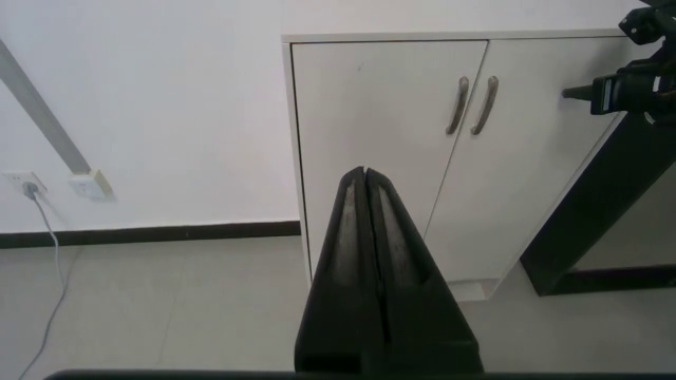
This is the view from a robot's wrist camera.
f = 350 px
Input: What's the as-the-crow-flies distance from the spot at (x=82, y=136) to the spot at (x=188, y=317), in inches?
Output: Approx. 22 inches
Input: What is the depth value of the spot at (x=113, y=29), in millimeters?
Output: Approx. 679 millimeters
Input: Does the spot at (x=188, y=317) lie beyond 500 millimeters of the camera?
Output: Yes
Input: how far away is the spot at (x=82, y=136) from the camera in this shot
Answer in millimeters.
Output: Approx. 848 millimeters
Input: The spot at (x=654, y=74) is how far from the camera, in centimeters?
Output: Approx. 40 centimeters
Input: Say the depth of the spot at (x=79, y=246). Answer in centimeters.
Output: Approx. 113 centimeters
